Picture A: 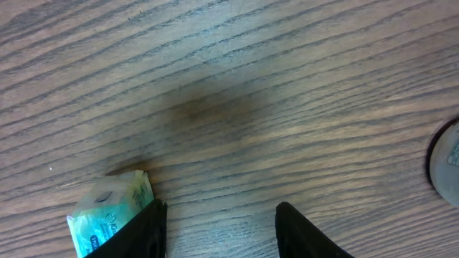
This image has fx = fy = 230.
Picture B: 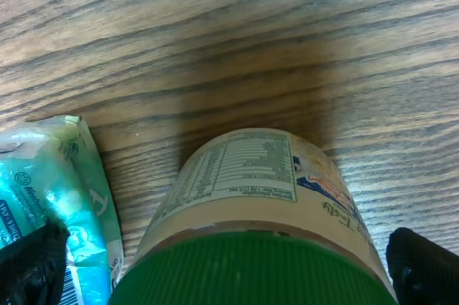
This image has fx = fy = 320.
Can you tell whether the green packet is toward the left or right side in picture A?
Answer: left
